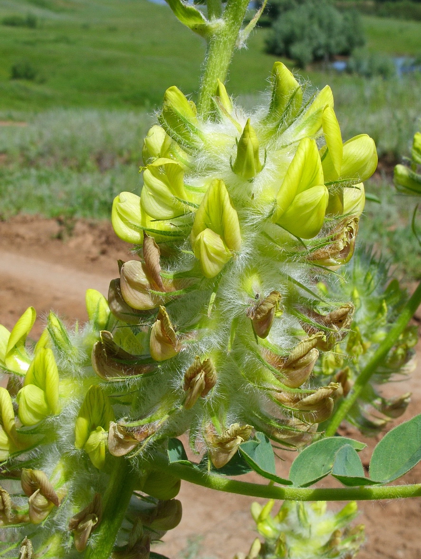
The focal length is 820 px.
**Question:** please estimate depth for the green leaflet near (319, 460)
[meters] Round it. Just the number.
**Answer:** 0.18

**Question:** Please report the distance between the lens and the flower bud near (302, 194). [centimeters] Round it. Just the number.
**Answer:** 15

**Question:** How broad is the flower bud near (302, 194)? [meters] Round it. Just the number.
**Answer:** 0.01

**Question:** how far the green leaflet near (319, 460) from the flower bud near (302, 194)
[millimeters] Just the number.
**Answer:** 60

